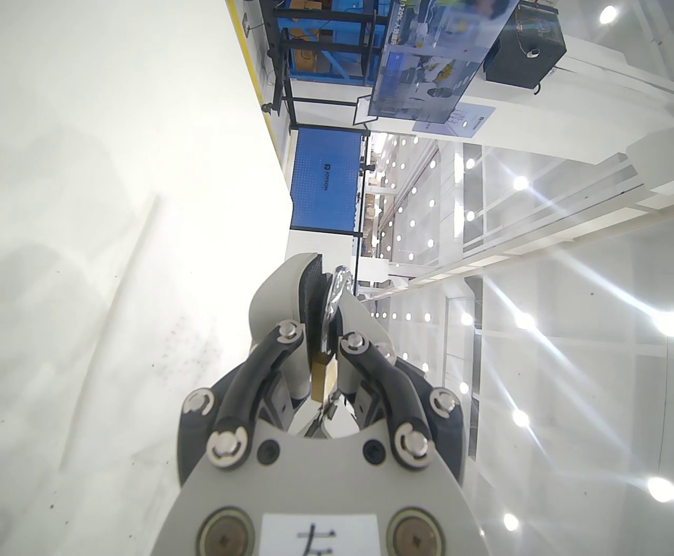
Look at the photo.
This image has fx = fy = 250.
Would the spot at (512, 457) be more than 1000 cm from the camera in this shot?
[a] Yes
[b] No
[b] No
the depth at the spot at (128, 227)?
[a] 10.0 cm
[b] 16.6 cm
[b] 16.6 cm
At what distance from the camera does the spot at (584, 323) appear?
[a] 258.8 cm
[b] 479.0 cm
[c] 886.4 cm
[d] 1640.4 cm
[b] 479.0 cm
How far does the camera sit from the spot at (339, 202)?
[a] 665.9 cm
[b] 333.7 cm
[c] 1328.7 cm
[b] 333.7 cm
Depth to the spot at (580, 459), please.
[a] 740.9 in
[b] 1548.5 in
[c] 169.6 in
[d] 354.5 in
[c] 169.6 in
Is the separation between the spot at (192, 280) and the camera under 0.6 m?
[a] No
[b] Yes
[b] Yes
